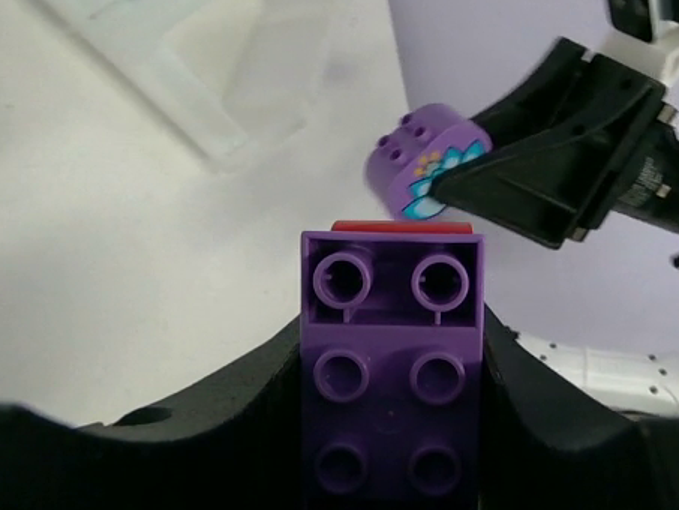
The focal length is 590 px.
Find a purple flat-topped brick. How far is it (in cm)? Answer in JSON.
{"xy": [433, 140], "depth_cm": 28.3}
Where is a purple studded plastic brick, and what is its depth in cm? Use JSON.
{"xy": [390, 342], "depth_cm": 9.7}
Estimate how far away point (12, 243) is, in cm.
29.2
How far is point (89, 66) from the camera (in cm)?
33.7
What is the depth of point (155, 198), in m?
0.380
